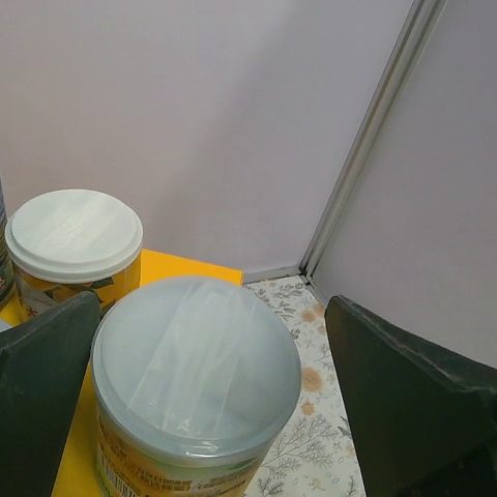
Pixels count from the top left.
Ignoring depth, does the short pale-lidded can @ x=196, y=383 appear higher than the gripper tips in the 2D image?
no

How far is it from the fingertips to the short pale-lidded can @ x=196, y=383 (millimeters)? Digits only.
30

